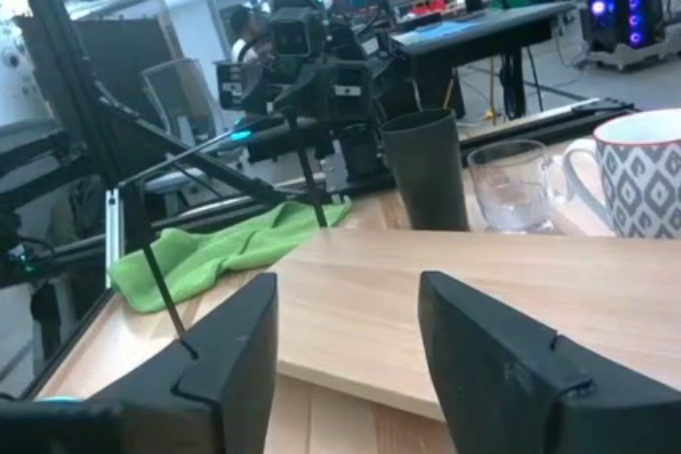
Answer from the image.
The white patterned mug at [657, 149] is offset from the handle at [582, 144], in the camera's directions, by 15 millimetres right, 11 millimetres down and 71 millimetres back.
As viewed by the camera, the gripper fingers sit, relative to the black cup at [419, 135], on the left.
